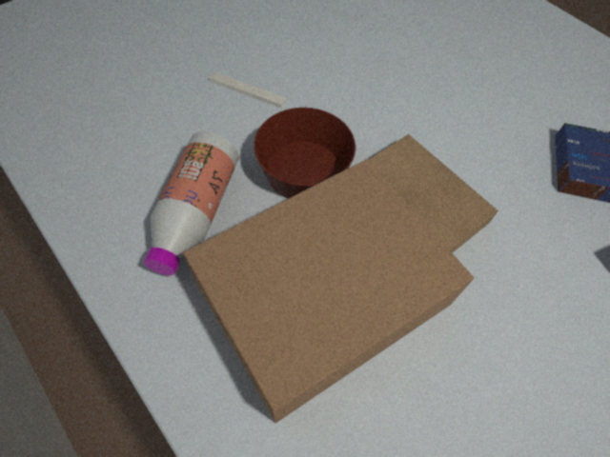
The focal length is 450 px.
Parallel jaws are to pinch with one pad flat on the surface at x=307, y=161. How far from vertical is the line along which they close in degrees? 0°
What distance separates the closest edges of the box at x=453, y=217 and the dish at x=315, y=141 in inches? 0.4 inches
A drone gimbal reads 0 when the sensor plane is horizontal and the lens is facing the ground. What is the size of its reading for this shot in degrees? 30°
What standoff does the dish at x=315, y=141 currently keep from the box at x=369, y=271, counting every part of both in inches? 0.3 inches
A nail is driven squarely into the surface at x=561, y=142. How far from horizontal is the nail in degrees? 2°
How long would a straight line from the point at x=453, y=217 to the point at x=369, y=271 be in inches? 5.1 inches
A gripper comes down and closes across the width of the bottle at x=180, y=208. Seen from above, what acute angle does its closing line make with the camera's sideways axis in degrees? 11°
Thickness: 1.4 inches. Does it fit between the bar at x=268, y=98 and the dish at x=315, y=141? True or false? true
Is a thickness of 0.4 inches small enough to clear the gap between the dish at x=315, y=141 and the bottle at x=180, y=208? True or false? true
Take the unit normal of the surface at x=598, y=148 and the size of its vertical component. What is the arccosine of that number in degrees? 0°
